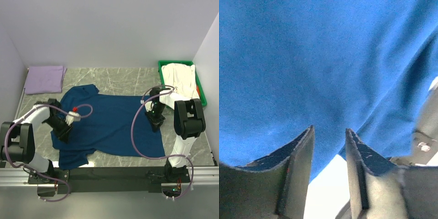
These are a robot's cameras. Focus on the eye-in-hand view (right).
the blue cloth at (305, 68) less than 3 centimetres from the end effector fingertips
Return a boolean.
false

